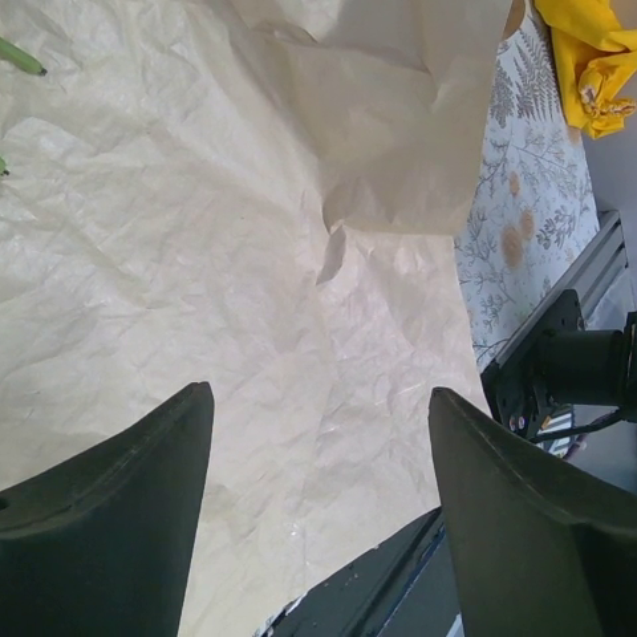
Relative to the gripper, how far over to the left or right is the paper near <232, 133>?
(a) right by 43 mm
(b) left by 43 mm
b
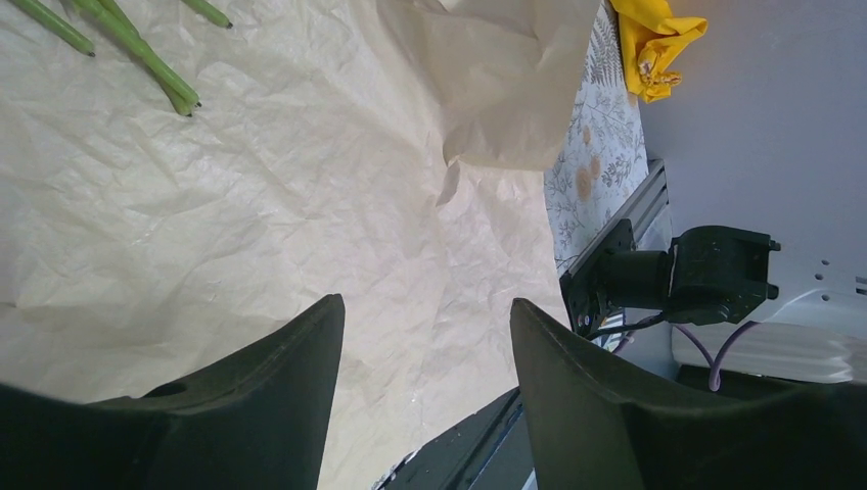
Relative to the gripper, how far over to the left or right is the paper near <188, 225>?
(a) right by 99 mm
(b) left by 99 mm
b
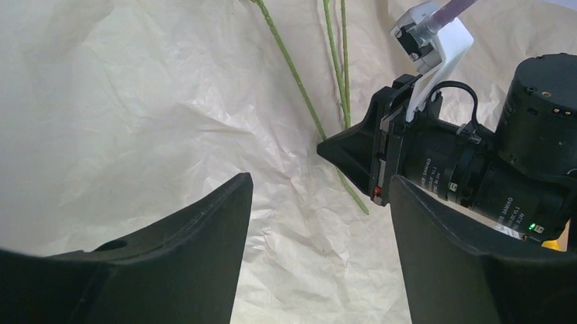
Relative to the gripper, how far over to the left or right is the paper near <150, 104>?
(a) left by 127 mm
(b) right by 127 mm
a
